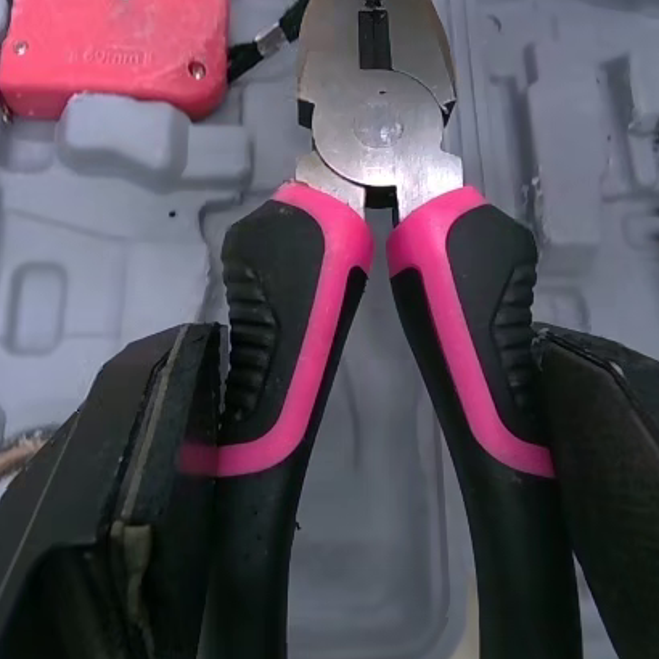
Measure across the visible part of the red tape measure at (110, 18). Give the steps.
Physical size ~ 5.6 cm
Endpoints: (10, 18), (227, 18)
Size in pixels = 227 - 10 = 217 px
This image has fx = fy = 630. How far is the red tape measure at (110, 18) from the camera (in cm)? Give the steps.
Distance = focal length * physical size / size in pixels = 630 * 5.6 / 217 = 16.3 cm
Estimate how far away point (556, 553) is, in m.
0.080
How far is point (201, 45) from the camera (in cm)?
16.3
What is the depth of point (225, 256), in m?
0.101
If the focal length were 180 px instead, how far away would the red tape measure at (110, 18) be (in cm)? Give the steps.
Distance = focal length * physical size / size in pixels = 180 * 5.6 / 217 = 4.6 cm
